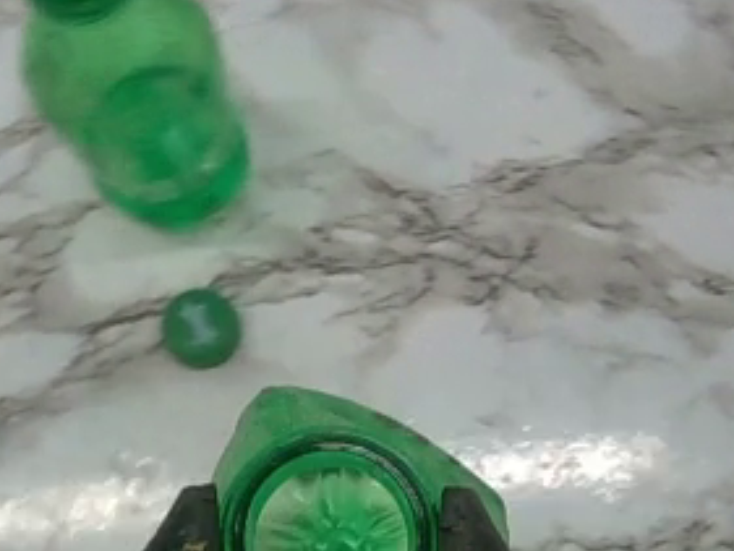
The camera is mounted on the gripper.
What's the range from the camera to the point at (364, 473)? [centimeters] About 14.6 centimeters.
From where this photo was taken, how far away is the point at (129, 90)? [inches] The point at (129, 90) sits about 12.1 inches away.
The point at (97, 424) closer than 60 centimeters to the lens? Yes.
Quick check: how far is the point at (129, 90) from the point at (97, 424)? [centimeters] That's roughly 14.5 centimeters.
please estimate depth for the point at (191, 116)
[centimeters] The depth is 33.4 centimeters.
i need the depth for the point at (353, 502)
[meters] It's about 0.144 meters away.
